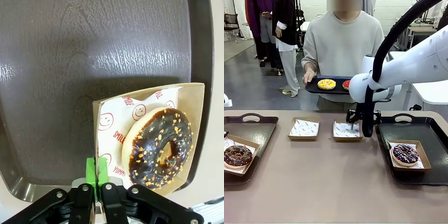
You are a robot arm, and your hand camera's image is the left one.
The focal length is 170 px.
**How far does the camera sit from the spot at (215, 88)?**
That's 22.0cm.

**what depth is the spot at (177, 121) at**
Roughly 17.1cm from the viewpoint.

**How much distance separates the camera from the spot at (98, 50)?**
Estimated at 18.1cm.

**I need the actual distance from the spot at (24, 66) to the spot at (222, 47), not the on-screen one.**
roughly 27.2cm

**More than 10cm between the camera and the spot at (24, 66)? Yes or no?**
yes

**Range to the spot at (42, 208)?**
7.7cm.

